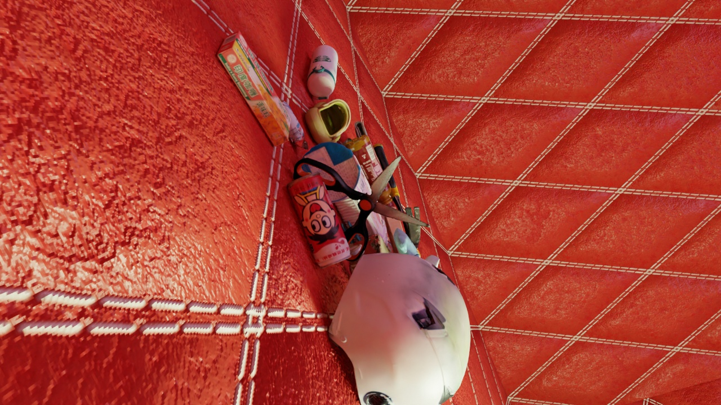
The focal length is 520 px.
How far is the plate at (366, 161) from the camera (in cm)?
125.3
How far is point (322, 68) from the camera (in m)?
1.167
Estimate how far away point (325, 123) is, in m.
1.029
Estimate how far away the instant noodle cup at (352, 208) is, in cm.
102.7
